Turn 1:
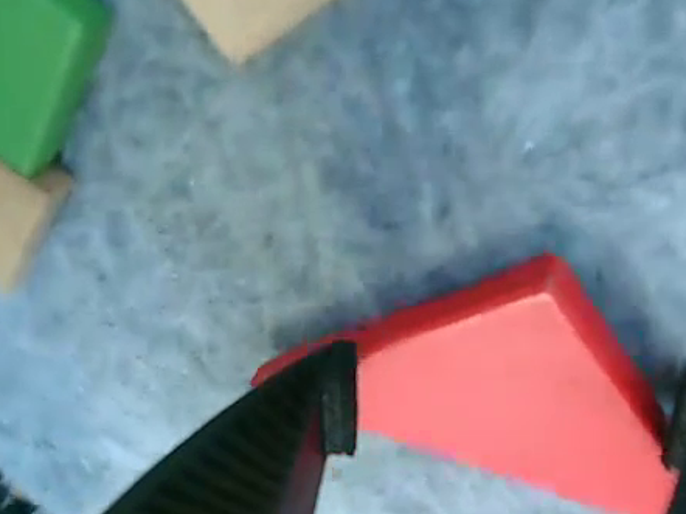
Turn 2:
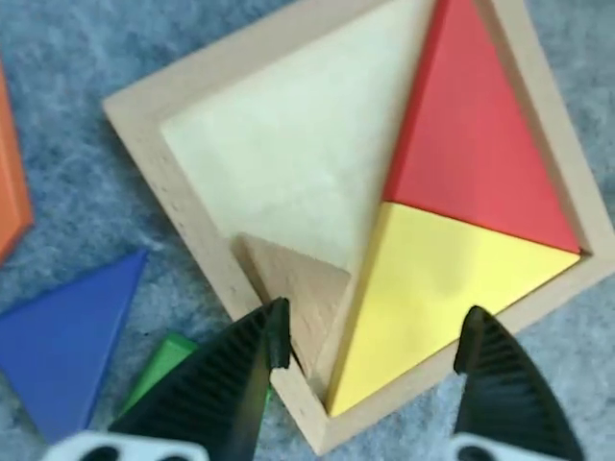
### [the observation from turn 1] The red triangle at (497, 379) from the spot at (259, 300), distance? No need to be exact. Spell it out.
five centimetres

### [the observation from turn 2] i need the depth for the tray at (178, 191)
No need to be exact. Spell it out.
twelve centimetres

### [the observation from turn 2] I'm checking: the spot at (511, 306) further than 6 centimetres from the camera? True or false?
true

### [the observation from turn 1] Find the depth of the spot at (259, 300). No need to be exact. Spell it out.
fourteen centimetres

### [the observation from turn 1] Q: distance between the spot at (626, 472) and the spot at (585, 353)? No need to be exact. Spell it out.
three centimetres

